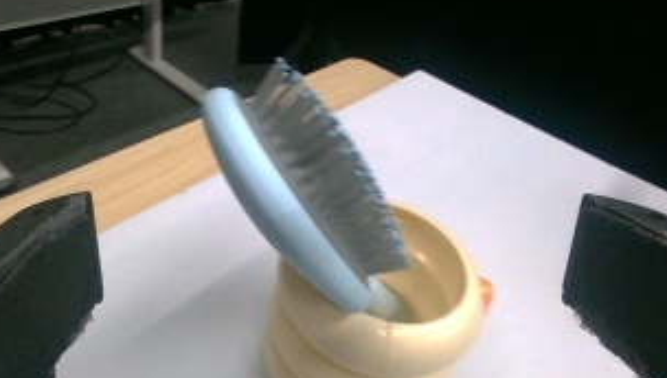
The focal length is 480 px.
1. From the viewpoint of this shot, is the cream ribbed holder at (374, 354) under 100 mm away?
No
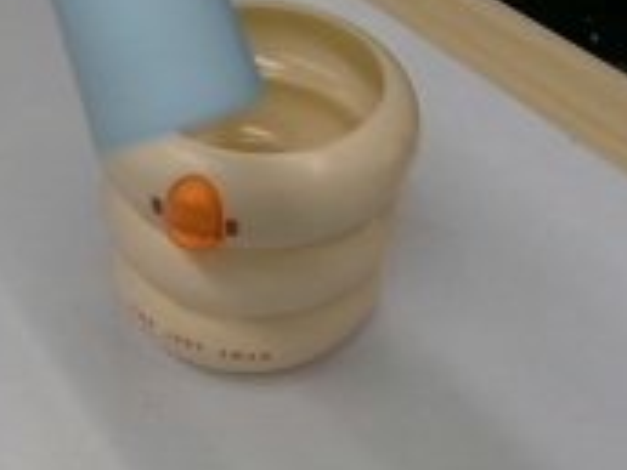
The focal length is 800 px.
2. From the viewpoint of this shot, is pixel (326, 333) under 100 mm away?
No
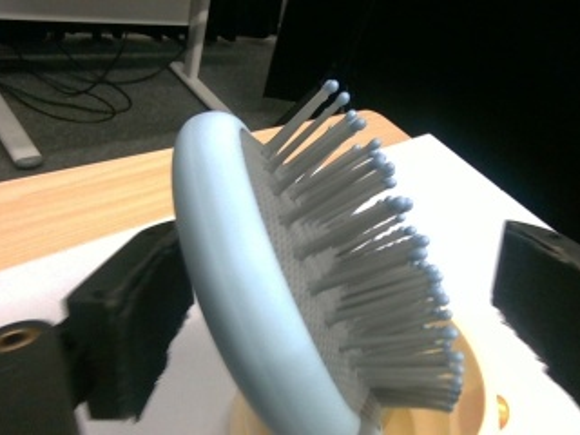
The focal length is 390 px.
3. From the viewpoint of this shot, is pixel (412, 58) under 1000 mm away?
No
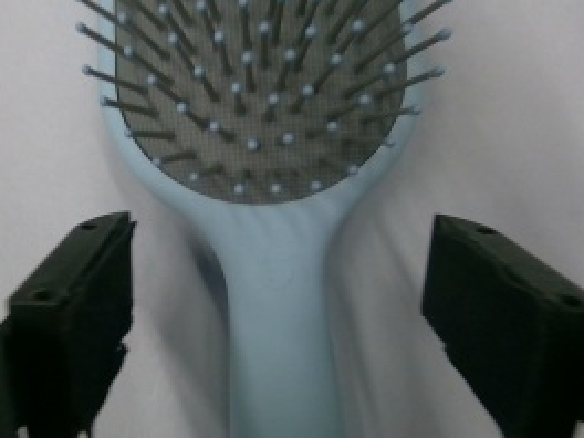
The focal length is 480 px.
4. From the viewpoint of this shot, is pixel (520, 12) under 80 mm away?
No
